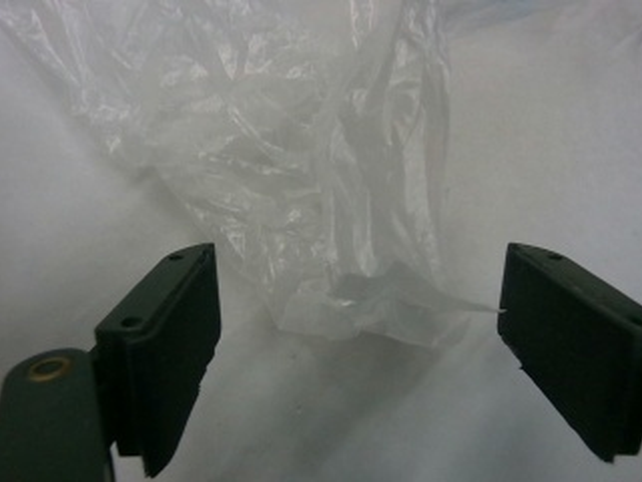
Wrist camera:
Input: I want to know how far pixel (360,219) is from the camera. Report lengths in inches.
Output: 4.7 inches
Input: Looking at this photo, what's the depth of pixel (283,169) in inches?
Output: 5.6 inches
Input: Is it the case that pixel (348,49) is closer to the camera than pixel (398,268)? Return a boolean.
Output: False
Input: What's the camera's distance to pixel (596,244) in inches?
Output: 5.3 inches
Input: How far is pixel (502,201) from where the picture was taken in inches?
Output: 5.5 inches
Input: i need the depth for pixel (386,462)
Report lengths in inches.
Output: 4.3 inches
